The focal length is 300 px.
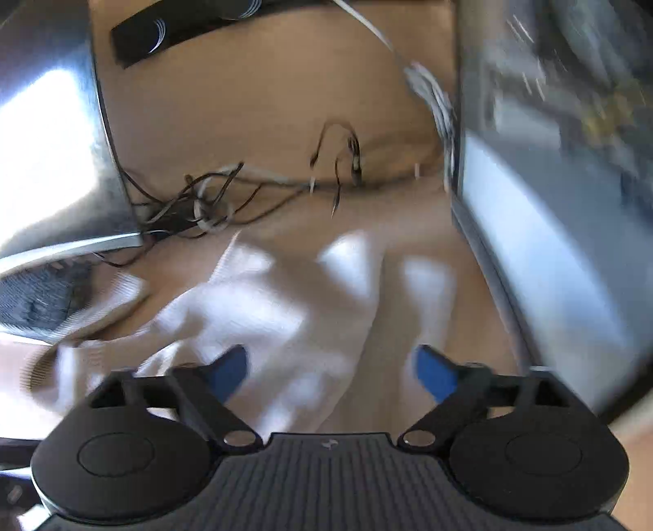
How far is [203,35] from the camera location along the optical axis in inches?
11.51

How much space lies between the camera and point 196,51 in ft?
1.010

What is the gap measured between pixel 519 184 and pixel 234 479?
0.846 feet

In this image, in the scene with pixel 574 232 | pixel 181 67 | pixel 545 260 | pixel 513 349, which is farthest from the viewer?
pixel 181 67

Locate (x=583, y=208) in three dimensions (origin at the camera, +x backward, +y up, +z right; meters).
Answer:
(-0.124, 0.038, 0.137)

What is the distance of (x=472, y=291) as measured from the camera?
29.7 cm

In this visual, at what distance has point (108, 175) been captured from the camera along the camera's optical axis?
232 millimetres

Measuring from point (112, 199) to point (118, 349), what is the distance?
15.3 centimetres

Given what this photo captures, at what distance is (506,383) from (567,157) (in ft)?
0.478

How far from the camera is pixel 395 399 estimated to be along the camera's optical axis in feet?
0.739

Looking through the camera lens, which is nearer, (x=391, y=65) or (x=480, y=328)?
(x=480, y=328)

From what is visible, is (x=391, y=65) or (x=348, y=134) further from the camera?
(x=348, y=134)

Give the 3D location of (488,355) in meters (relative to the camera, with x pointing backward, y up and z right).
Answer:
(-0.241, -0.069, 0.136)

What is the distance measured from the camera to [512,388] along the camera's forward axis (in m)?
0.075

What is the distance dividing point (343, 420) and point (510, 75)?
1.006 ft

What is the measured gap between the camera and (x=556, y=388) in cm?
6.9

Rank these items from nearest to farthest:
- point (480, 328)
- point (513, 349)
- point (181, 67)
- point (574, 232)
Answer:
1. point (574, 232)
2. point (513, 349)
3. point (480, 328)
4. point (181, 67)

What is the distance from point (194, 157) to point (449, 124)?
0.383 m

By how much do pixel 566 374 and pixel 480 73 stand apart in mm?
279

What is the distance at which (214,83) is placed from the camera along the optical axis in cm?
34.4

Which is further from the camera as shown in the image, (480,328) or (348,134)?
(348,134)

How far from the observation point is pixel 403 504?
39 mm

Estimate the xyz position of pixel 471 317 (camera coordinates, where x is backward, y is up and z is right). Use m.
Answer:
(-0.274, -0.038, 0.132)
